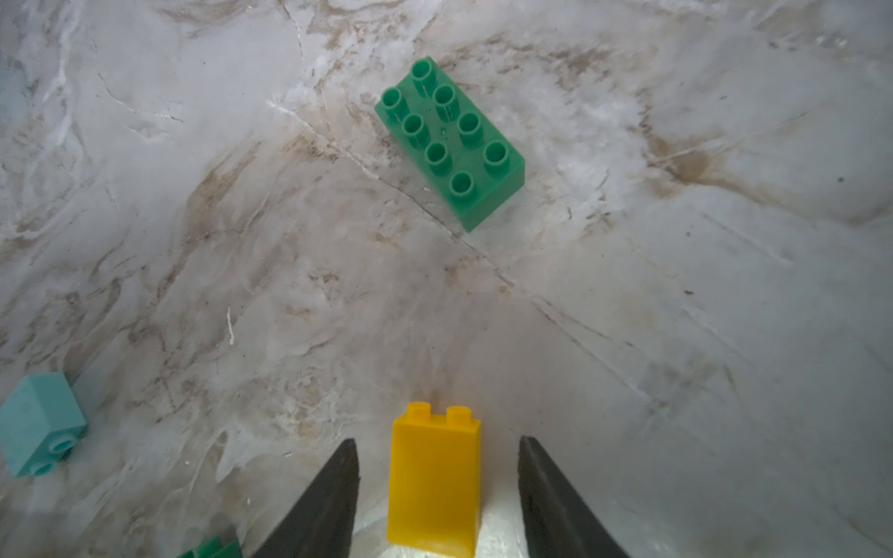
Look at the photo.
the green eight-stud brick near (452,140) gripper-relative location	0.4 cm to the right; 7.8 cm up; 7.2 cm forward
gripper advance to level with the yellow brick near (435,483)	0.6 cm
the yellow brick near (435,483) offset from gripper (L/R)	0.2 cm to the left
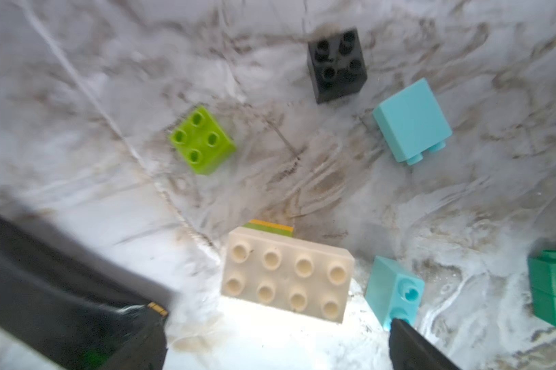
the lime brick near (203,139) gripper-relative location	5.2 cm to the left; 5.4 cm up; 9.2 cm forward
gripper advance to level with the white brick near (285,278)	2.3 cm
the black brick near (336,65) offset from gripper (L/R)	3.5 cm to the right
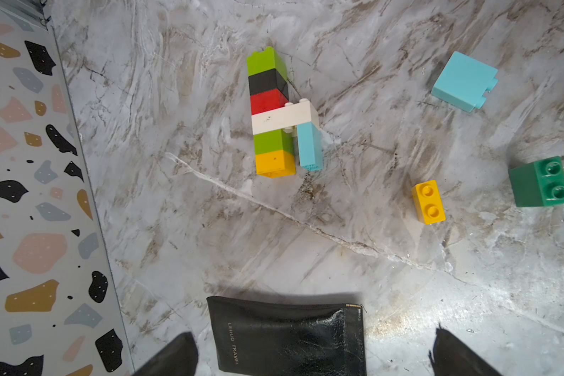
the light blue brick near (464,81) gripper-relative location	13.1 cm to the right; 8.6 cm up; 17.0 cm forward
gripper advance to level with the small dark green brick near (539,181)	10.3 cm
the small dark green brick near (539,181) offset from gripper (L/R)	16.6 cm to the right
